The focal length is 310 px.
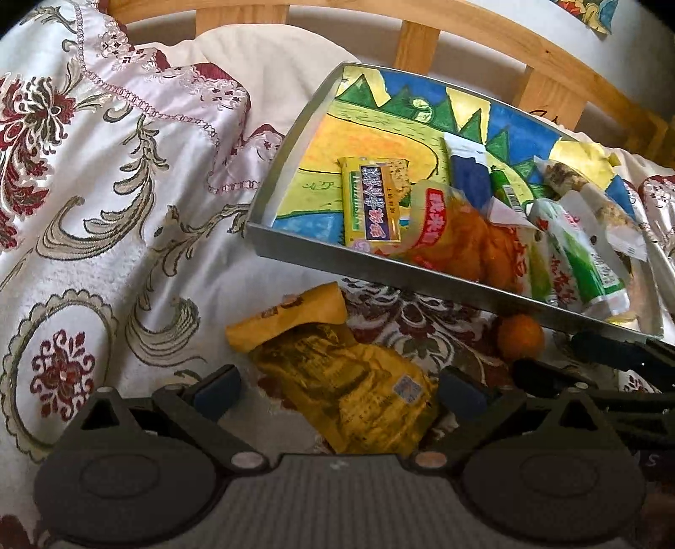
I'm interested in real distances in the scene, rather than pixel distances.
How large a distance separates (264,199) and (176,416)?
0.16m

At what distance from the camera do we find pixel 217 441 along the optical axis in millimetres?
65

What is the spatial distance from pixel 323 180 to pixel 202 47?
0.731 ft

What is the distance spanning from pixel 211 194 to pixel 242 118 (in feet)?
0.29

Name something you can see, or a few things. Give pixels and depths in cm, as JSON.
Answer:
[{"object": "yellow crumpled bag", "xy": [346, 392], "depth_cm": 14.1}, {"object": "yellow bar", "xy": [371, 203], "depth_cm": 21.5}, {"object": "bedspread", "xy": [84, 190], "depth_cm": 13.9}]

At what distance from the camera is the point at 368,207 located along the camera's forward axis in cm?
21.4

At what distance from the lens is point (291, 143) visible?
222 millimetres

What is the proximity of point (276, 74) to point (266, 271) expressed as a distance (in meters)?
0.24

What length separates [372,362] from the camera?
0.15 metres

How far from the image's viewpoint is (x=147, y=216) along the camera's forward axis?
156 millimetres

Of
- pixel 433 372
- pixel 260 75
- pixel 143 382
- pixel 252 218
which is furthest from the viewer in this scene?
pixel 260 75

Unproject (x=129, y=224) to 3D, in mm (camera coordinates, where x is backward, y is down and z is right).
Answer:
(-148, -40, -121)

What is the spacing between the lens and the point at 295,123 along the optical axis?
22.1cm

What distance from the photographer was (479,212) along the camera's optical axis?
0.19 metres

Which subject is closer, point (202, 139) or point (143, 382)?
point (143, 382)

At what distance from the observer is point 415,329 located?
0.18 metres

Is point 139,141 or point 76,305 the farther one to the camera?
point 139,141

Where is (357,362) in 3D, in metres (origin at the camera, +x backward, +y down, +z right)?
(-0.149, 0.033, 0.008)
